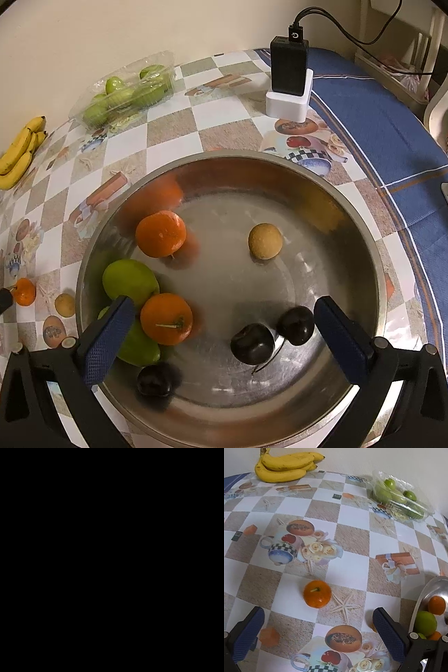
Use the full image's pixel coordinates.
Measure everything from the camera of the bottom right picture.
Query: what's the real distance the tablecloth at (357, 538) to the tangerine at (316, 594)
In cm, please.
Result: 13.5 centimetres
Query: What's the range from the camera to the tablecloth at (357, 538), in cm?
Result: 22.8 centimetres
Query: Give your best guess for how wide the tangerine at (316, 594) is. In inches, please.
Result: 1.4 inches
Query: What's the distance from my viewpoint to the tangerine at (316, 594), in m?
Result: 0.157 metres
